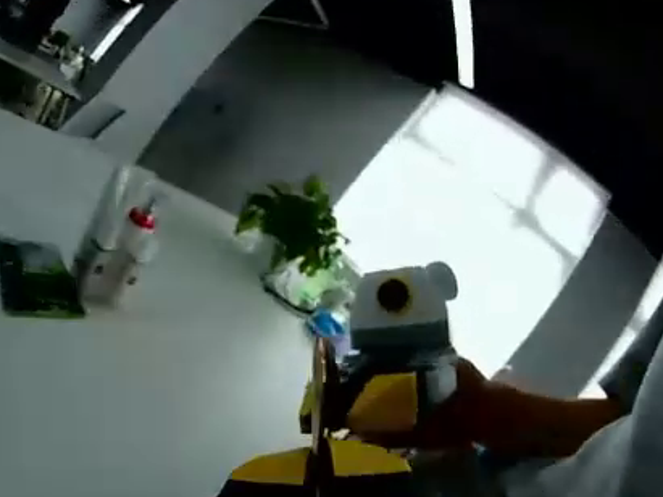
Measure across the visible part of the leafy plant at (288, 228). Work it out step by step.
Physical size: about 36.6 cm
Edge pixels: (269, 184), (308, 275)
Size in the image = sqrt((308 - 269)^2 + (275 - 184)^2) = 99 px
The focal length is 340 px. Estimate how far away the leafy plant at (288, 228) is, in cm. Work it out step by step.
Distance = focal length * physical size / size in the image = 340 * 36.6 / 99 = 125.7 cm
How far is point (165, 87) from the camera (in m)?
2.416
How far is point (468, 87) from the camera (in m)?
2.438
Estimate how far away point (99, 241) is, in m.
0.361
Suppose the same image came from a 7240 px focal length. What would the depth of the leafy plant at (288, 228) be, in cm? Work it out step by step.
Distance = focal length * physical size / size in the image = 7240 * 36.6 / 99 = 2676.6 cm
